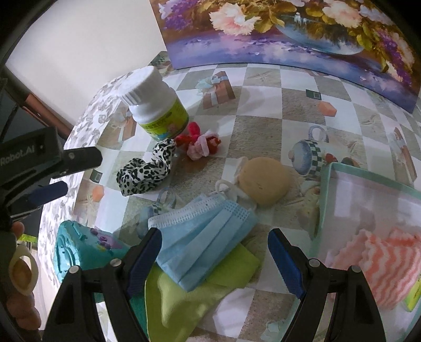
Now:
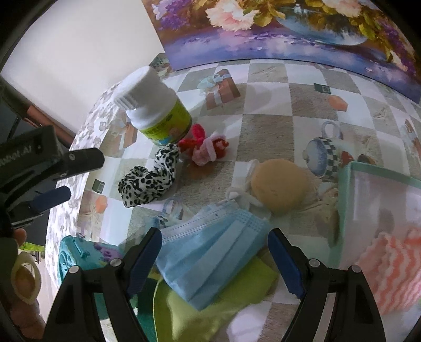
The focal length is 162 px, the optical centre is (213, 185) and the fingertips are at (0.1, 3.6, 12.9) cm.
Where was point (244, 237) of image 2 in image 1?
[230, 225]
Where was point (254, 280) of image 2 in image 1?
[239, 265]
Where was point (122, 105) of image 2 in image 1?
[126, 100]
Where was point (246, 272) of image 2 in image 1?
[232, 257]
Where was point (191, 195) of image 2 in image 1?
[184, 186]
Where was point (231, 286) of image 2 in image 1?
[217, 269]
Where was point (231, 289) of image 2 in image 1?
[217, 272]
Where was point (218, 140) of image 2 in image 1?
[211, 138]
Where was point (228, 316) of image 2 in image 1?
[214, 300]
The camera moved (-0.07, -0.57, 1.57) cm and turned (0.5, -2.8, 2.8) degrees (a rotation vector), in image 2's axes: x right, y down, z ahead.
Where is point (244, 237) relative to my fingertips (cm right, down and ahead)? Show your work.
Match in image 1: (230, 225)
Lens distortion: too large to triangulate
Depth ≈ 11.4 cm
Right of the camera ≈ 2.3 cm
Down from the camera ≈ 3.9 cm
Offset = (right, down, depth) − fingertips = (2.3, 3.9, 11.4) − (0.1, 3.6, 12.9) = (2.2, 0.3, -1.5) cm
Between the fingers? maybe
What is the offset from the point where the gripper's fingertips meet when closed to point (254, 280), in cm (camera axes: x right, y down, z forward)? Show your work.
Match in image 1: (239, 265)
Lens distortion: too large to triangulate
Depth ≈ 11.4 cm
Right of the camera ≈ 3.4 cm
Down from the camera ≈ 7.8 cm
Offset = (right, down, depth) − fingertips = (3.4, 7.8, 11.4) − (0.1, 3.6, 12.9) = (3.3, 4.2, -1.5) cm
Between the fingers? no
